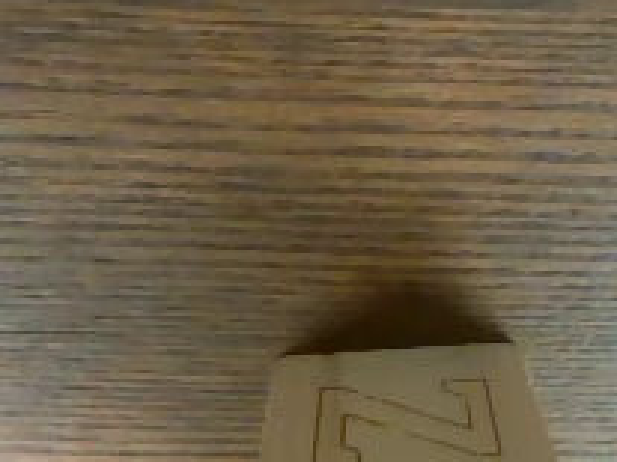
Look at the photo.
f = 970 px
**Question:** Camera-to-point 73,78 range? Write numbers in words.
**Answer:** eleven centimetres

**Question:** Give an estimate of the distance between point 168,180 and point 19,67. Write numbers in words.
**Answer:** two centimetres

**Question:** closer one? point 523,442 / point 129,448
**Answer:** point 523,442

